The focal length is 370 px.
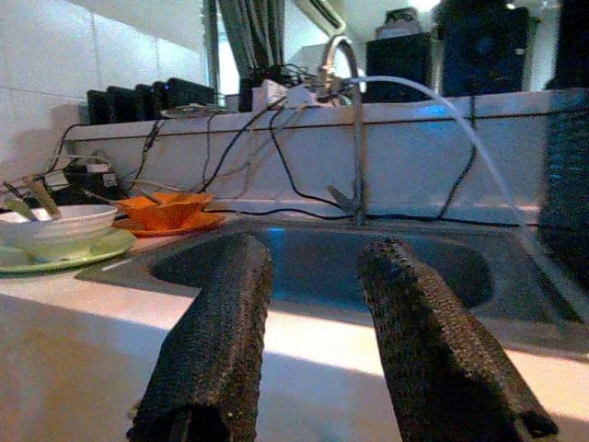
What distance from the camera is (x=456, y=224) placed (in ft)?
2.101

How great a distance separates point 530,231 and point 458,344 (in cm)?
62.4

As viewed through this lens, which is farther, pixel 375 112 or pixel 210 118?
pixel 210 118

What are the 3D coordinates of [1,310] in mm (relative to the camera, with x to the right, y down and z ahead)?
(-325, 103, 412)

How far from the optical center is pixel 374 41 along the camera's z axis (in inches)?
30.69

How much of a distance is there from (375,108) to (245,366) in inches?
26.30

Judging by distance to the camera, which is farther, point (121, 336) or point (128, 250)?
point (128, 250)

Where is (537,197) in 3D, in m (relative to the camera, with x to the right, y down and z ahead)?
(0.383, -0.032, 0.582)

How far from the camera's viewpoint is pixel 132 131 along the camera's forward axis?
95.9cm

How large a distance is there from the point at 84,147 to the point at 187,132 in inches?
15.46

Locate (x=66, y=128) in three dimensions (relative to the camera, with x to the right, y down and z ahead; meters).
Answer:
(-0.652, -0.256, 1.058)

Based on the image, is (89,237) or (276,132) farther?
(276,132)

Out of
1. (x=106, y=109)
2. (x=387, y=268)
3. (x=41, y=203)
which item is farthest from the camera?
(x=106, y=109)

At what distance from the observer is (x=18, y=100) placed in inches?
37.33

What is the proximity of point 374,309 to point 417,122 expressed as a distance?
615 mm

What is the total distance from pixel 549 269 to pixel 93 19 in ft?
4.303

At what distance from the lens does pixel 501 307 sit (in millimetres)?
349

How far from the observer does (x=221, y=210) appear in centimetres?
86.8

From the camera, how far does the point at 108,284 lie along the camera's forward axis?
0.439 metres

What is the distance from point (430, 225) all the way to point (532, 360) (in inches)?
16.39

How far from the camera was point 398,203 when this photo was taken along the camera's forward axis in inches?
27.01

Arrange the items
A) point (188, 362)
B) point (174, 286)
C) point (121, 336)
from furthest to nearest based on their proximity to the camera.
point (174, 286)
point (121, 336)
point (188, 362)

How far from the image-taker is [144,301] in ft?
1.257
